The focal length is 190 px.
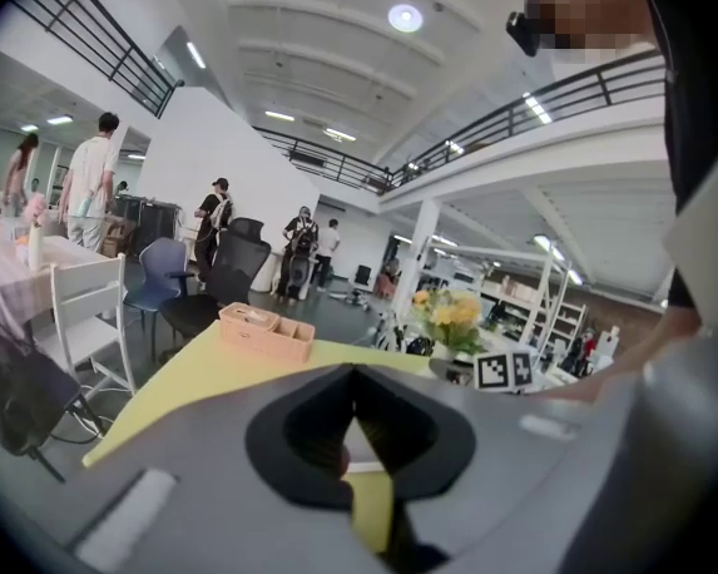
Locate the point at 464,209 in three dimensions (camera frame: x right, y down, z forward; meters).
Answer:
(2.289, -1.631, 3.616)

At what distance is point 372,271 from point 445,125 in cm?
459.7

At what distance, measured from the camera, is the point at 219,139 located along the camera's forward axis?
2.23 meters

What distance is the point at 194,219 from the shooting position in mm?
2461

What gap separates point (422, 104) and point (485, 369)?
584.5cm

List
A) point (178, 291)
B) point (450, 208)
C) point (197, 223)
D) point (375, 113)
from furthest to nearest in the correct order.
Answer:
point (375, 113)
point (450, 208)
point (197, 223)
point (178, 291)

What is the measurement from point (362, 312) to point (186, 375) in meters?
3.32

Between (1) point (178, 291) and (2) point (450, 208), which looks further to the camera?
(2) point (450, 208)

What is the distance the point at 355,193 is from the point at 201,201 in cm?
362.4

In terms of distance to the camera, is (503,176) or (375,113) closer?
(503,176)

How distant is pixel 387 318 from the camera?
2.57 meters

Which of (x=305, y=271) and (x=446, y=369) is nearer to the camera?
(x=446, y=369)

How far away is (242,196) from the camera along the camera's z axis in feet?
8.80

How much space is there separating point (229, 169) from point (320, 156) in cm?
271.5

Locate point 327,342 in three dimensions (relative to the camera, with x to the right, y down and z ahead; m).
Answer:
(-0.132, 0.240, 0.789)

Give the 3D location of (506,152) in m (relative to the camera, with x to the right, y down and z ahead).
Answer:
(1.664, -1.452, 1.499)

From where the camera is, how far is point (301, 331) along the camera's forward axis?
693 millimetres

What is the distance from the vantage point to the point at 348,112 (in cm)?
439.3

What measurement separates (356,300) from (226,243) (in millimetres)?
3181

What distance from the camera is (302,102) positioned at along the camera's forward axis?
13.199ft

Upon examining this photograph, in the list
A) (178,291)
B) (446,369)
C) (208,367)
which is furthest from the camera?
(178,291)

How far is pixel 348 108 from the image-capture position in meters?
4.34

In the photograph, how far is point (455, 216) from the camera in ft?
11.99
